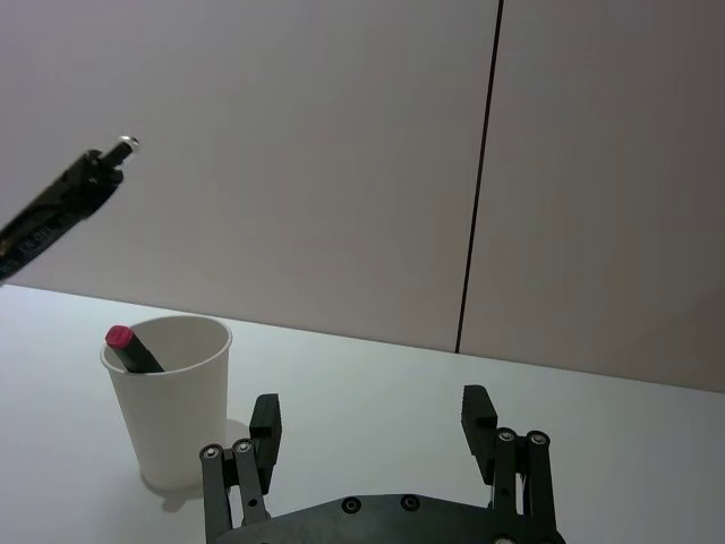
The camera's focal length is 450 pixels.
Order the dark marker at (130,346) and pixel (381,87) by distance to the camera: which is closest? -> the dark marker at (130,346)
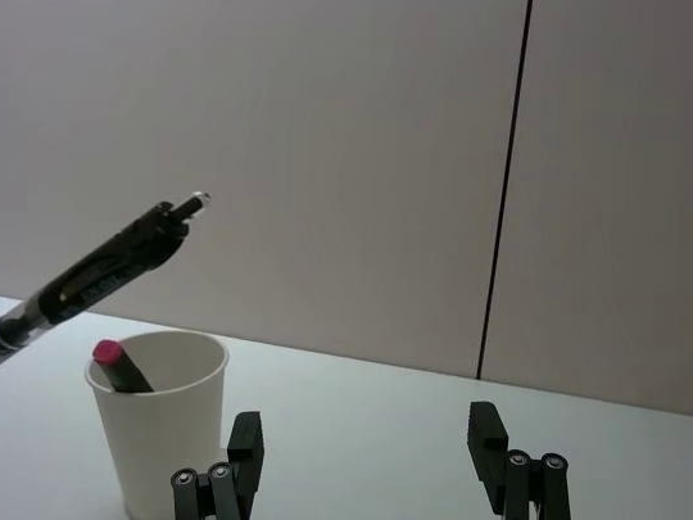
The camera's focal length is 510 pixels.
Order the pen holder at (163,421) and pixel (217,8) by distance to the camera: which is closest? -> the pen holder at (163,421)
